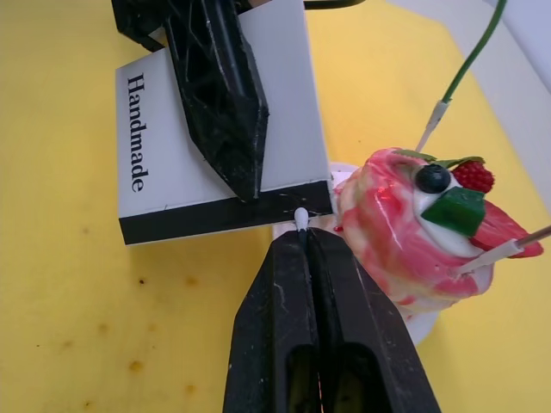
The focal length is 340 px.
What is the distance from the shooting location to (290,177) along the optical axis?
4.15 inches

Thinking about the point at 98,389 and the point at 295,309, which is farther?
the point at 98,389

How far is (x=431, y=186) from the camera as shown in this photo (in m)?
0.147

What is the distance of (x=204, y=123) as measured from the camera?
0.359 ft

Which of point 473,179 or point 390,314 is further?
point 473,179

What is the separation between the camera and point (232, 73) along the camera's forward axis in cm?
10.3

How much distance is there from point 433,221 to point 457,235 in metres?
0.012

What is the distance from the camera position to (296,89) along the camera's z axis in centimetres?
10.7

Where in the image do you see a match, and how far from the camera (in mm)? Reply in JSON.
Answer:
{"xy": [302, 218], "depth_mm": 99}

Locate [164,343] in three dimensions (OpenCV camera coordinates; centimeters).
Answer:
(-5.1, 6.4, 15.4)

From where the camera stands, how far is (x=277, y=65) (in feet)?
0.360

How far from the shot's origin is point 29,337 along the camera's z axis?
13.5 centimetres

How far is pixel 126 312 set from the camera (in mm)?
153

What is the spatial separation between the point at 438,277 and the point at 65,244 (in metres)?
0.167

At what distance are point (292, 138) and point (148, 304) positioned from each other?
10.7 cm

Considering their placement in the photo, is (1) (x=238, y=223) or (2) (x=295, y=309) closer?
(2) (x=295, y=309)

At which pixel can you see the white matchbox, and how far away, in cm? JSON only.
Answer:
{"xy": [171, 168], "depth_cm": 12.3}

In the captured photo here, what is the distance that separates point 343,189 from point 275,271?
0.113 meters

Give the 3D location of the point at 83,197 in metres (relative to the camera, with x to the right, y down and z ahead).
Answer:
(-0.095, -0.004, 0.167)
